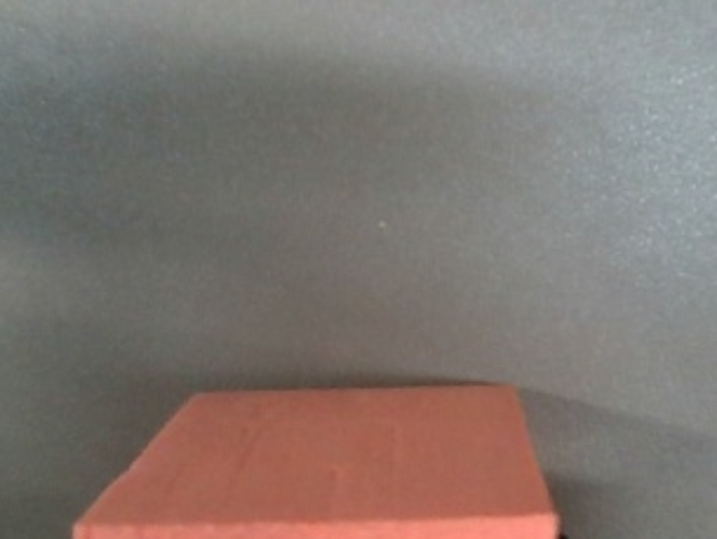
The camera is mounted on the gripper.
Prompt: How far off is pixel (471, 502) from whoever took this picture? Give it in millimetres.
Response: 117 mm

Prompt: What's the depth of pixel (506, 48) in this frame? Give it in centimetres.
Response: 16.1 cm

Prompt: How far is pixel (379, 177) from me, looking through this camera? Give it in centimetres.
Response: 16.7 cm

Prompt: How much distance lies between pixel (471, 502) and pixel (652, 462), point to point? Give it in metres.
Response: 0.066 m

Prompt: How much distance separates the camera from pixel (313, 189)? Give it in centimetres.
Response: 16.8 cm

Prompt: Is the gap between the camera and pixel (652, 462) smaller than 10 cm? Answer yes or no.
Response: No

